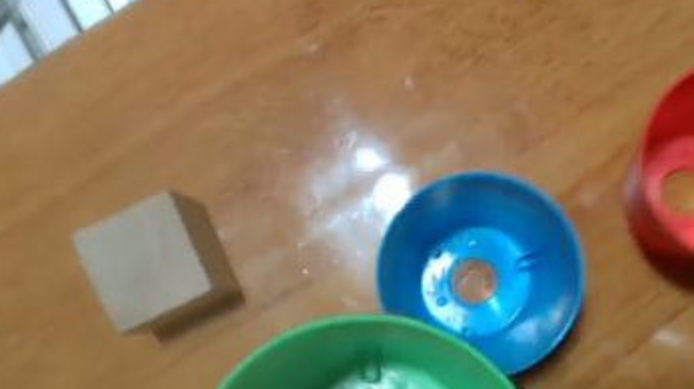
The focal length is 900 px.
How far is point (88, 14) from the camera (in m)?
0.45
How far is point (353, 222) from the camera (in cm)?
43.2
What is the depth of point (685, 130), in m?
0.41
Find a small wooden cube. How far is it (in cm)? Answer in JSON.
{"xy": [154, 262], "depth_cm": 38.7}
